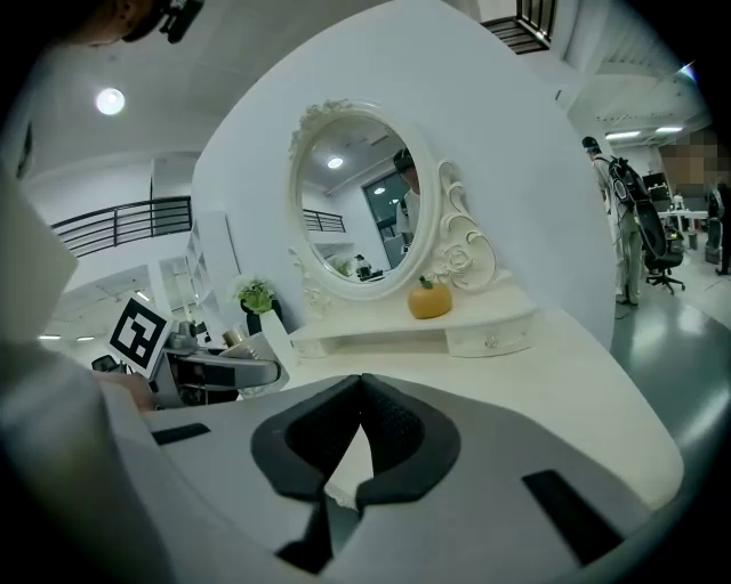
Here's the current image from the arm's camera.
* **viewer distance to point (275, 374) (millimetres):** 165
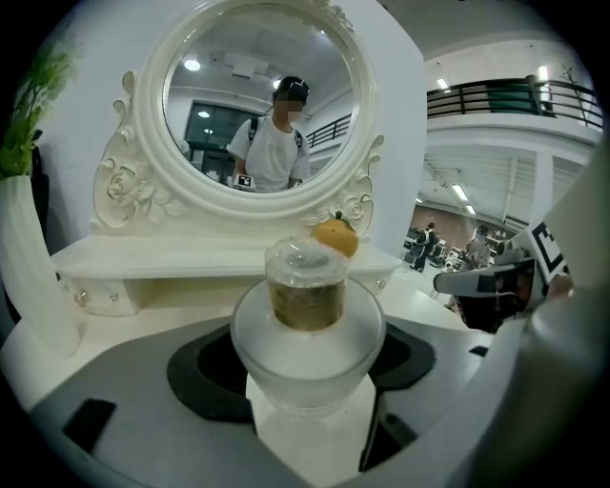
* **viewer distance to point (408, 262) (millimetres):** 4044
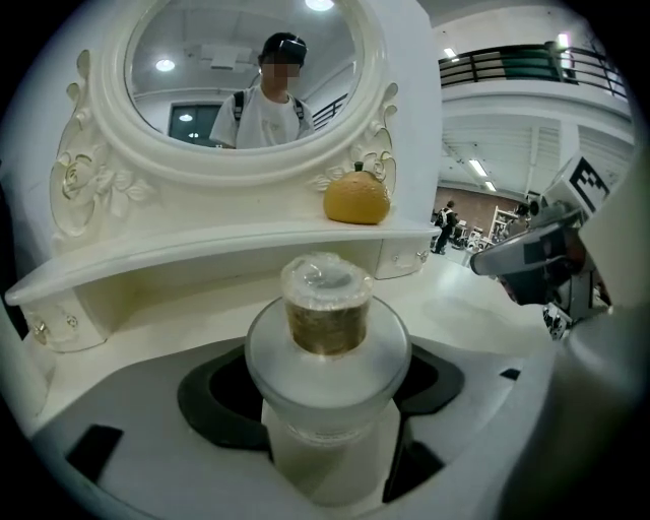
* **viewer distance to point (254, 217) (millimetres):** 209
